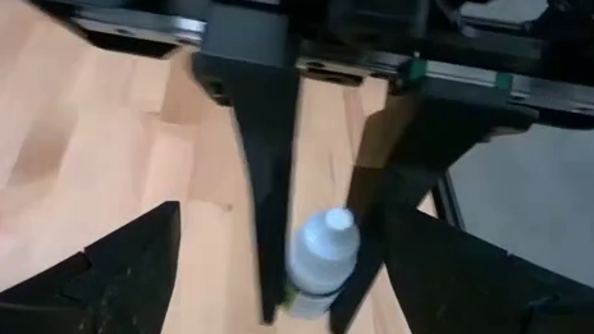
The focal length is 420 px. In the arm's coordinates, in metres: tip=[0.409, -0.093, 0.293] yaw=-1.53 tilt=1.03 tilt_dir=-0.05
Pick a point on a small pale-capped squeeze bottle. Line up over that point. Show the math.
Small pale-capped squeeze bottle: at (323, 261)
Spot straight below the gripper: (274, 244)
Offset right in the picture ~ 0.005 m
Offset up in the picture ~ -0.015 m
Picture right, in the arm's axes = (cos(yaw), sin(yaw)) = (cos(-1.53), sin(-1.53)) = (0.041, -0.999)
Picture up, in the arm's axes = (-sin(yaw), cos(yaw)) = (0.999, 0.041)
Move = offset right * picture right + offset up * picture up = 0.005 * (0.041, -0.999) + (-0.015) * (0.999, 0.041) = (-0.015, -0.006) m
Goal = tip + move = (0.409, -0.093) + (-0.015, -0.006) = (0.394, -0.099) m
Distance to move = sqrt((-0.015)**2 + (-0.006)**2) = 0.016 m
Lined up to begin with (within 0.02 m)? 0.016 < 0.02, so yes
